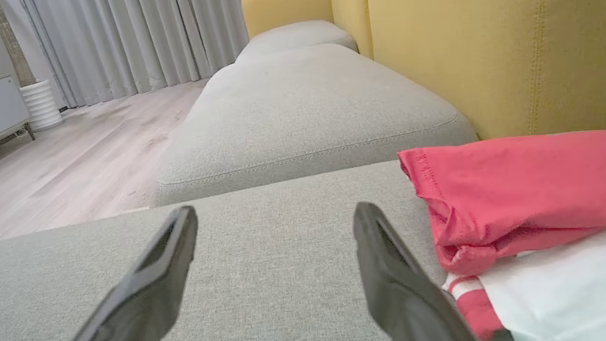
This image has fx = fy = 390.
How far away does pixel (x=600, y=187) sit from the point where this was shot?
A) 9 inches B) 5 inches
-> A
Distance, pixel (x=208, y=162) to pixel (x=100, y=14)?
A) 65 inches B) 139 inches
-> B
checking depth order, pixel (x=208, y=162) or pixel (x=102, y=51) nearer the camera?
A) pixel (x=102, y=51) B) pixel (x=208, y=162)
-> B
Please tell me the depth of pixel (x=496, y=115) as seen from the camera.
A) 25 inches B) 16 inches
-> A
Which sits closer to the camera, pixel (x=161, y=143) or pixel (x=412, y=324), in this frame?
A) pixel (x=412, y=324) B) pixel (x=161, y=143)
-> A
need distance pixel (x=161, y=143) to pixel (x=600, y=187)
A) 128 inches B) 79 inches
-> B
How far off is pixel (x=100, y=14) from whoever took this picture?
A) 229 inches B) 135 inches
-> B
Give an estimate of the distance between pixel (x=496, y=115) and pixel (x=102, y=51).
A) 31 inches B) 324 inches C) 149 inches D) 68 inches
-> C
